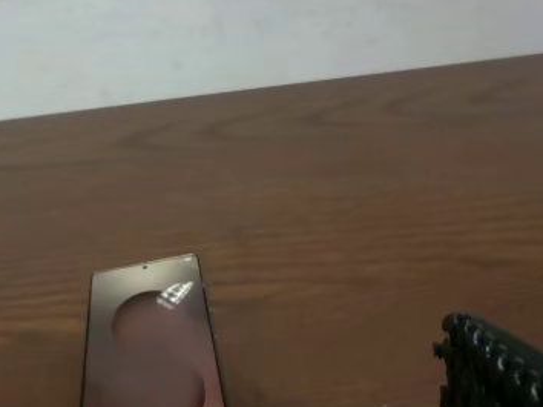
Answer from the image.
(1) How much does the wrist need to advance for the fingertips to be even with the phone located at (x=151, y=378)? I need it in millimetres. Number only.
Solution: 128
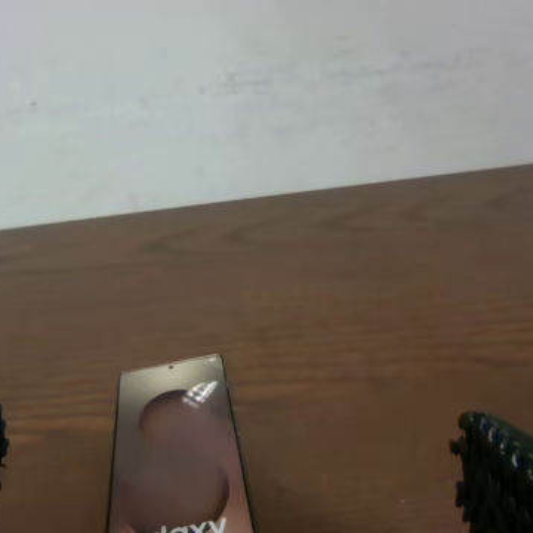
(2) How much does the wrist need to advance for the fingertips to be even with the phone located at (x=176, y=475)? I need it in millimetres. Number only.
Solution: 127
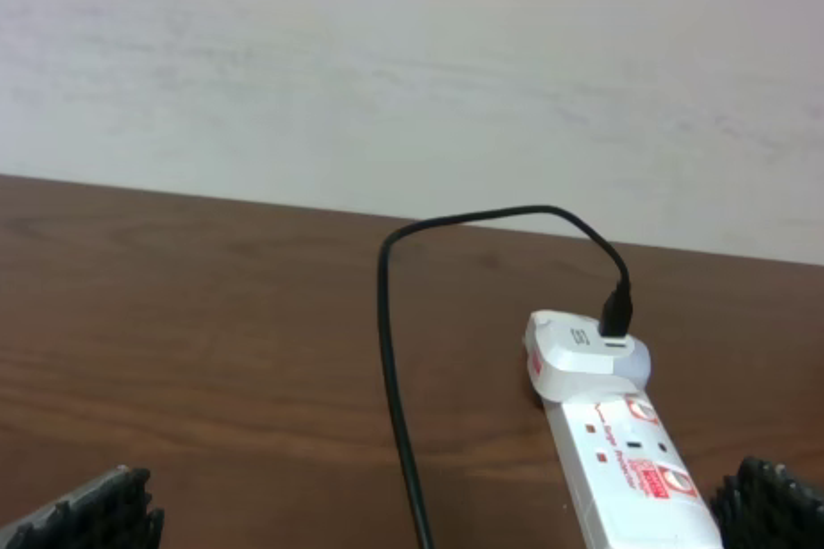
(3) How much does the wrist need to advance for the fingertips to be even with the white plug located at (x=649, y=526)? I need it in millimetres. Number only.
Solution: 133
